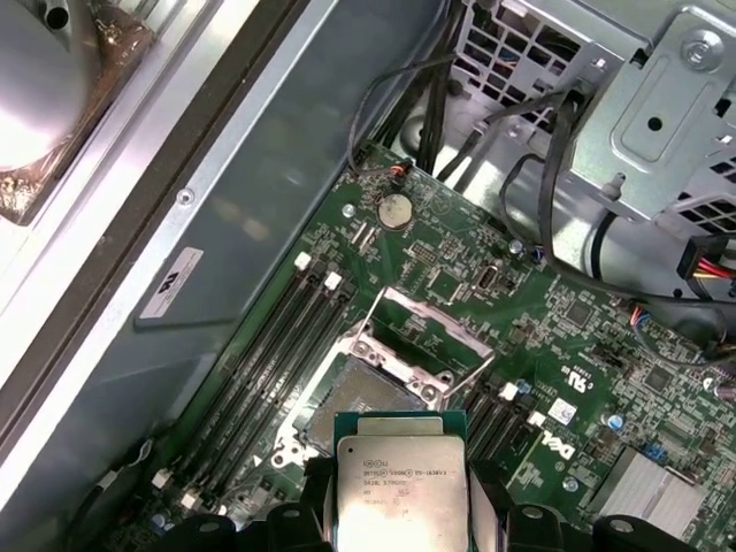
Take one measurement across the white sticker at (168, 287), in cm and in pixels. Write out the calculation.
True size: about 3.1 cm
Edge pixels: (148, 319), (195, 248)
Size in the image = sqrt((195 - 148)^2 + (319 - 248)^2) = 85 px
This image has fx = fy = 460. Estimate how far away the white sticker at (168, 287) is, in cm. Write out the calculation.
Distance from the camera = focal length * true size / size in the image = 460 * 3.1 / 85 = 16.8 cm
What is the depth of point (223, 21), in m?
0.306
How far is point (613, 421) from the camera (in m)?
0.254
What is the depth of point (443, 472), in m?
0.142
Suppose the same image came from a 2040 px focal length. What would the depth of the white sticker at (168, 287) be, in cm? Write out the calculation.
Distance from the camera = focal length * true size / size in the image = 2040 * 3.1 / 85 = 74.4 cm
